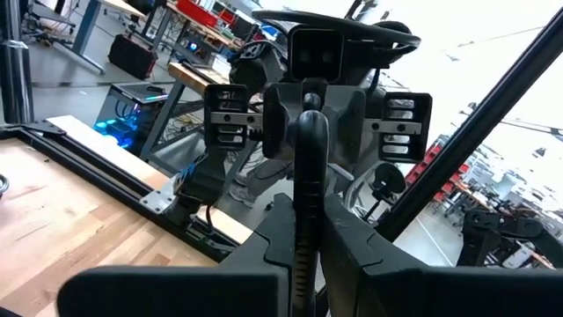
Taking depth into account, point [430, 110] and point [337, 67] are 8.3 centimeters apart.
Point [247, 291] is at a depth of 3.6 centimeters.
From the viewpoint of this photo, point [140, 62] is 357.4 centimeters away.
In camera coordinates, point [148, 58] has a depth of 355.2 centimeters.
